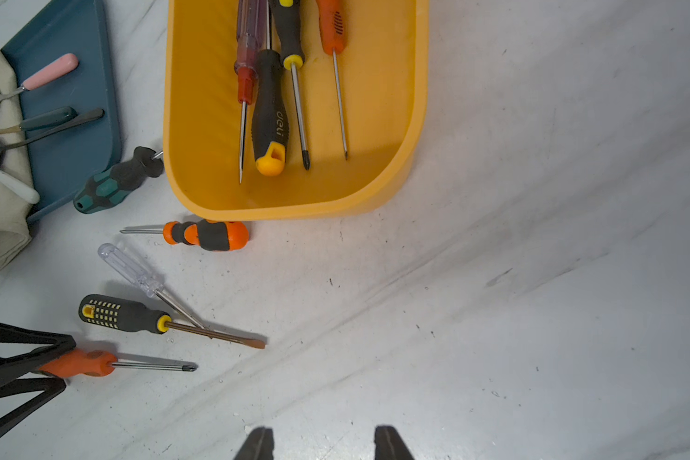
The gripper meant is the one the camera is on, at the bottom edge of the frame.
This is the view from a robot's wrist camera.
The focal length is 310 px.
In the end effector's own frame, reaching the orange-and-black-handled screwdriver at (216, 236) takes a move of 8.3 centimeters to the left, 0.1 centimeters up and 15.9 centimeters forward.
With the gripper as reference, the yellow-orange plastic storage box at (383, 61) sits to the right.
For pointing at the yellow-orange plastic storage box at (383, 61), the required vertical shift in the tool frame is up.
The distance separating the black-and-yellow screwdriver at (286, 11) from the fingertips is 25.9 centimeters.
